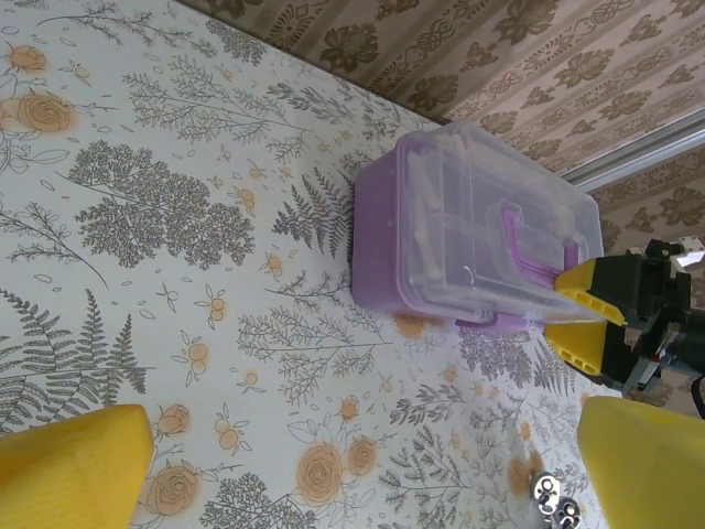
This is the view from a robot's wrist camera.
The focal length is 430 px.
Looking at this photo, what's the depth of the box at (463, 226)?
34.3 cm.

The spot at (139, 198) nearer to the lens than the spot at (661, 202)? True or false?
True.

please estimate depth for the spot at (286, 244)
36.4 cm.

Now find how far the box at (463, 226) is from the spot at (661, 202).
59.0 cm.

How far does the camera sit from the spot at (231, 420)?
28.9 cm.

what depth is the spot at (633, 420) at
7.6 cm.

